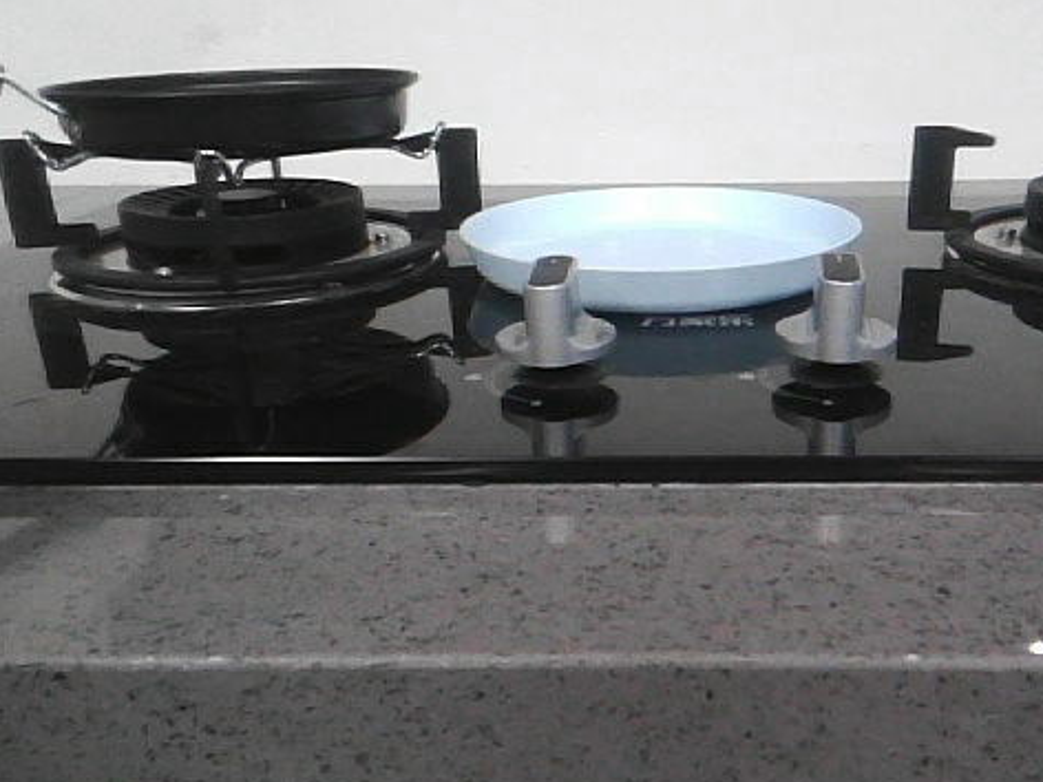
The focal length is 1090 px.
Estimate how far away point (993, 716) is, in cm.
23.7
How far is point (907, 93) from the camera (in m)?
0.760
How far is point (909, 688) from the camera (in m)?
0.234
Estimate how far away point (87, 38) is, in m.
0.762
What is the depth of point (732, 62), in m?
0.755
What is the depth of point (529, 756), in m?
0.242
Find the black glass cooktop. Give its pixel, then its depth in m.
(681, 398), 0.852 m
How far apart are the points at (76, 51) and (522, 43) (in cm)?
31.6
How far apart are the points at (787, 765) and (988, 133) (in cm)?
63.8
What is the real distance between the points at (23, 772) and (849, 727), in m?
0.187
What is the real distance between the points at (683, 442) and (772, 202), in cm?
32.6
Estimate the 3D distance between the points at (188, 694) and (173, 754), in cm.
1.7
